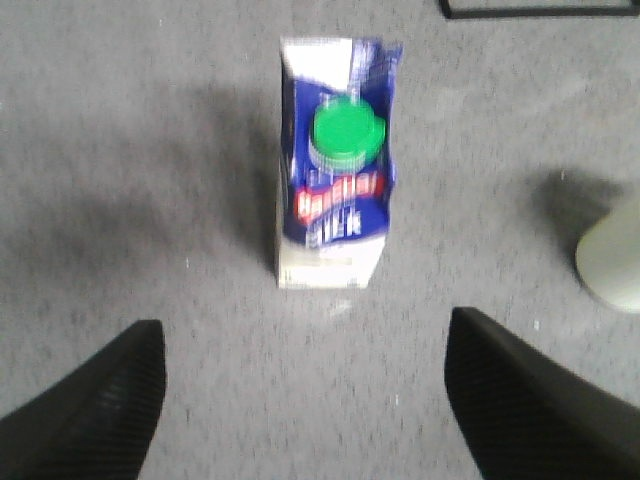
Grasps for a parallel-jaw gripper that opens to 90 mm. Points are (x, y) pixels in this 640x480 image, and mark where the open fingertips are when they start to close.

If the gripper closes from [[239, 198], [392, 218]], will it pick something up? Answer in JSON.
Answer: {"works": false, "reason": "slips"}

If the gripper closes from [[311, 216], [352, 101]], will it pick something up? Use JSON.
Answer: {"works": false, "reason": "finger_hits_object"}

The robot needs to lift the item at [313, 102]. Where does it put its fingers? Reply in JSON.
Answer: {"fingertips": [[261, 156], [402, 154]]}

